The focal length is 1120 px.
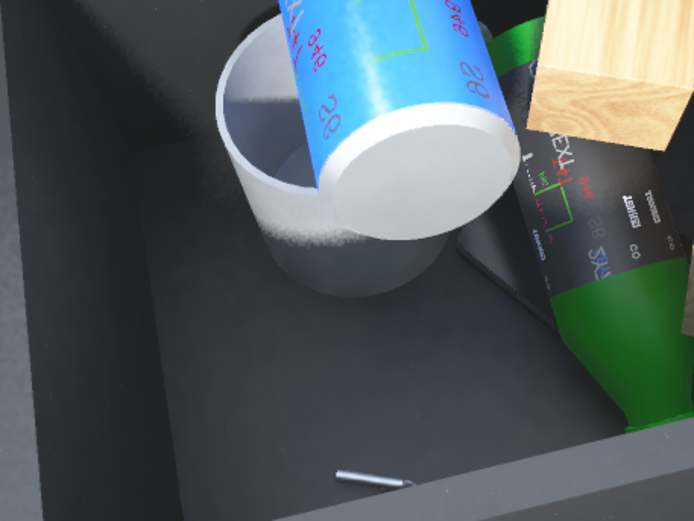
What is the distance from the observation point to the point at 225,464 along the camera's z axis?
471mm

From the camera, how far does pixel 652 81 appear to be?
36.3cm

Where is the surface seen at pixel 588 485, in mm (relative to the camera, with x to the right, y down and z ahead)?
(61, 57, 283)

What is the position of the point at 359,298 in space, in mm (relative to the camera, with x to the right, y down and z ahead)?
(5, 17, 497)

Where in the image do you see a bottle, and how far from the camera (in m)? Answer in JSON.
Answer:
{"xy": [603, 249], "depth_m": 0.417}

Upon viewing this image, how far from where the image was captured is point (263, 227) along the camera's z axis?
474 millimetres

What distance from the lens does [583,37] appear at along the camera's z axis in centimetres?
37.0

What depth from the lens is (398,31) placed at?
349mm

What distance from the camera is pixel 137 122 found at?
0.524 meters

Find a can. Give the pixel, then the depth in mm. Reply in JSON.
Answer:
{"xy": [389, 59], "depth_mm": 342}

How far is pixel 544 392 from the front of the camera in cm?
46.7

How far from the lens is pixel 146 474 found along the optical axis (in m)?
0.419
